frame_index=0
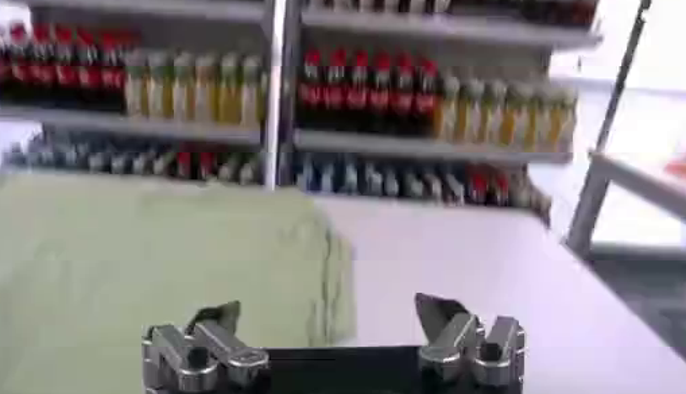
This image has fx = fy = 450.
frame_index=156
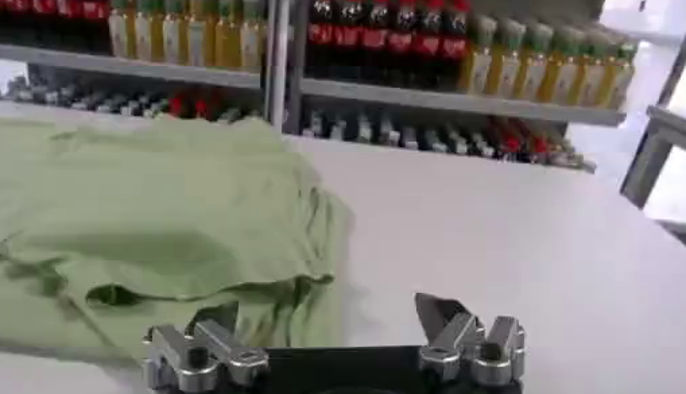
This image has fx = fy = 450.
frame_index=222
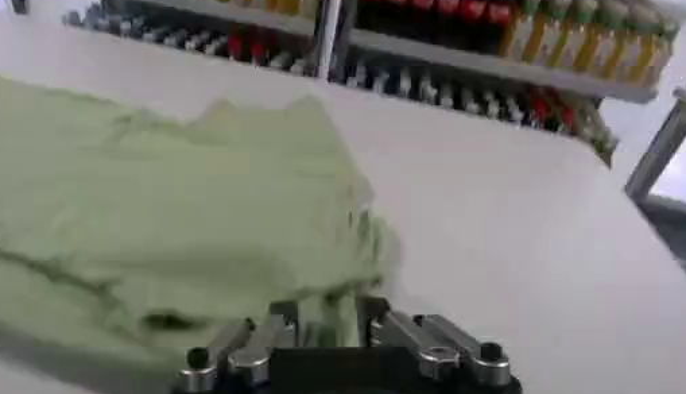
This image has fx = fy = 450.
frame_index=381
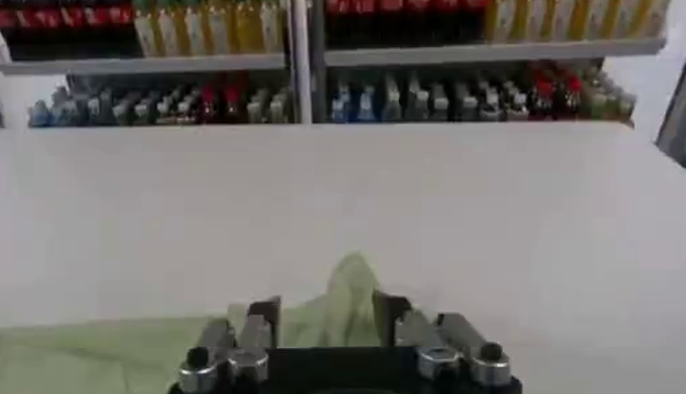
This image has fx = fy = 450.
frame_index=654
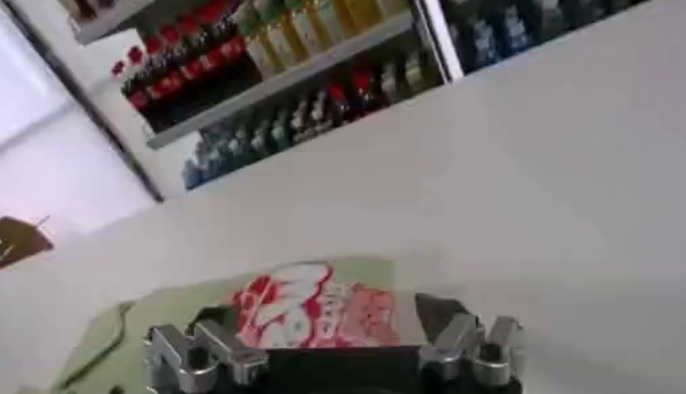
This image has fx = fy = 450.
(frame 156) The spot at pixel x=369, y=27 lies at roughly 119.5 centimetres from the camera.
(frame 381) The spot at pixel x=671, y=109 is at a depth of 114.2 centimetres.
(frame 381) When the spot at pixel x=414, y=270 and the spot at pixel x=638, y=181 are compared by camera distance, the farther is the spot at pixel x=638, y=181.
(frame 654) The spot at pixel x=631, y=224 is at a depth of 24.6 centimetres.
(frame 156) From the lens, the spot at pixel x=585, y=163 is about 132.1 centimetres away.
